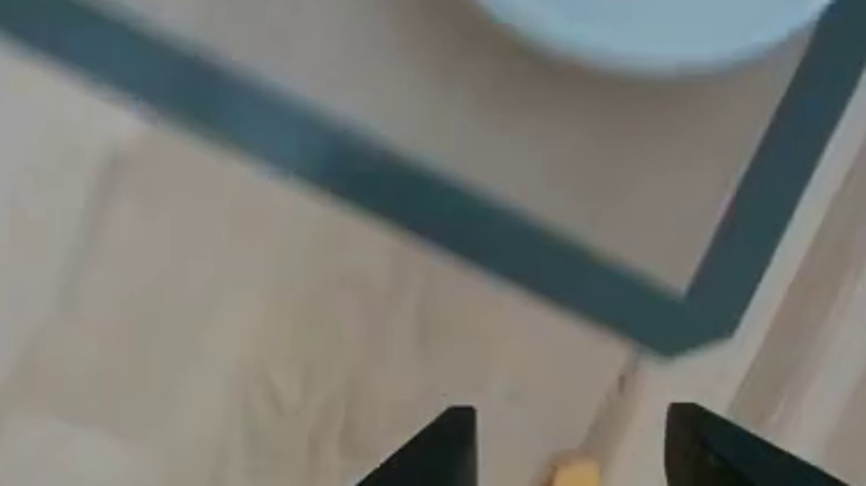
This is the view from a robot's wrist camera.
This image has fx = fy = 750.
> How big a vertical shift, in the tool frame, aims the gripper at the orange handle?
Down by 0.10 m
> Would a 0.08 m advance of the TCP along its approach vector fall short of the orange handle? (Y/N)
Y
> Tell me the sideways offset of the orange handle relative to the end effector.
Right by 0.02 m
